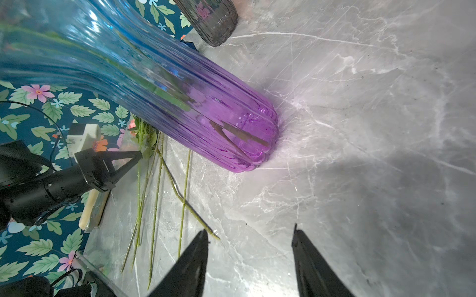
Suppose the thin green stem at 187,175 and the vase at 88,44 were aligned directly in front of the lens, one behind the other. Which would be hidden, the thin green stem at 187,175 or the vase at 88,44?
the thin green stem

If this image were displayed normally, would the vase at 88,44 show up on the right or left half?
left

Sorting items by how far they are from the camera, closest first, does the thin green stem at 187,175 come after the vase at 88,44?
yes

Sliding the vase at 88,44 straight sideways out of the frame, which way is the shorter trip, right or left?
left

